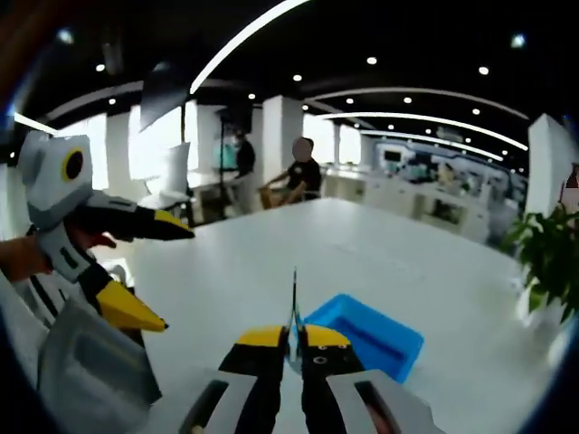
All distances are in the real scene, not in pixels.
Q: Calculate the distance from the spot at pixel (x=158, y=214) to the spot at pixel (x=206, y=353). Tell me briefly.
A: About 225 millimeters.
Q: Which is nearer to us in this shot, the spot at pixel (x=158, y=214) or the spot at pixel (x=206, y=353)? Tell me briefly.
A: The spot at pixel (x=158, y=214), it seems.
Q: If I drew a straight line from the spot at pixel (x=308, y=126) to the spot at pixel (x=324, y=99), how long would it be? Tell me briefly.
A: approx 854 millimeters
